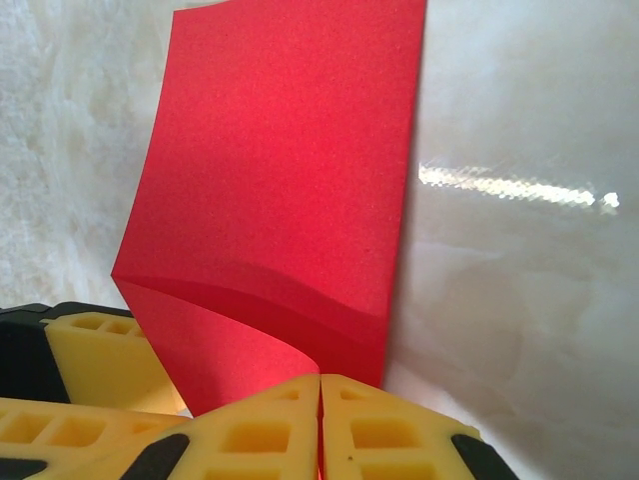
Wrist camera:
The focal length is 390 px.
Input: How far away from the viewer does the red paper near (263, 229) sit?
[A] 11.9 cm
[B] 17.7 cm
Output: [A]
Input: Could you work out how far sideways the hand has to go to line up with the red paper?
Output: 1.8 cm left
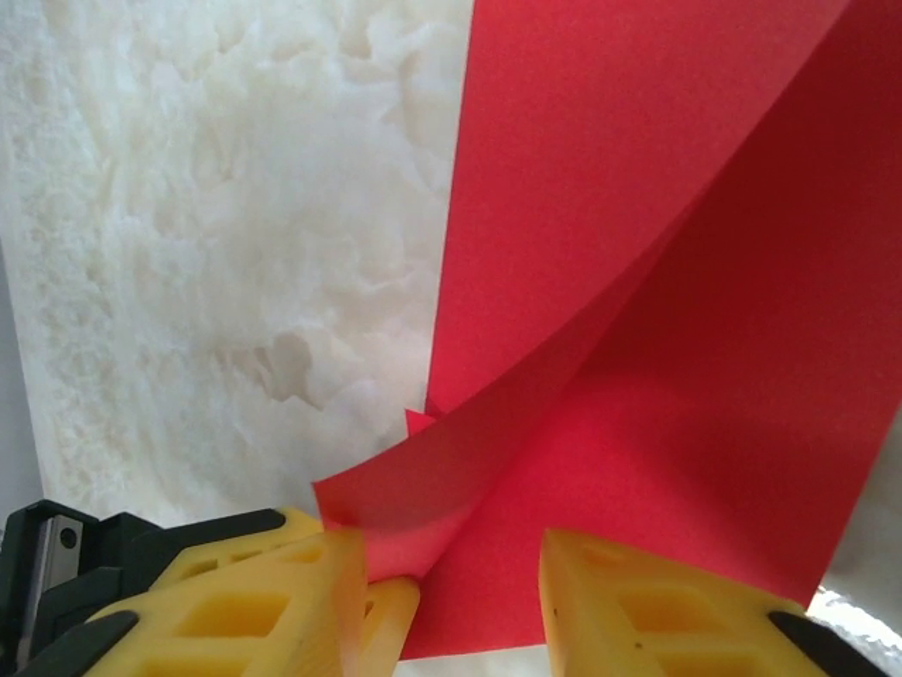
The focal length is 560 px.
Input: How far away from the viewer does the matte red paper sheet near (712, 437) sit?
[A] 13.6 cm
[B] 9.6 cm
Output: [B]
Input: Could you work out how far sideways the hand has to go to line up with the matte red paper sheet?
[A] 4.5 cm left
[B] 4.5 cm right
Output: [B]
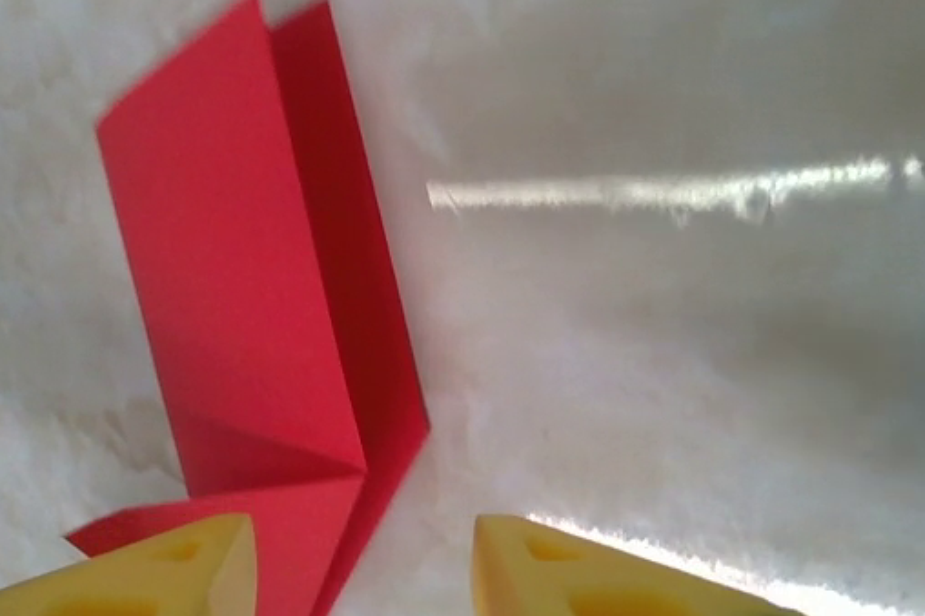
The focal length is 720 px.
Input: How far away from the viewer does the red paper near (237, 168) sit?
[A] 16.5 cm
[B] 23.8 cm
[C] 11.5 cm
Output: [A]
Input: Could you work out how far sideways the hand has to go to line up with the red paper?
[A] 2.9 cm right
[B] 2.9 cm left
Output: [B]
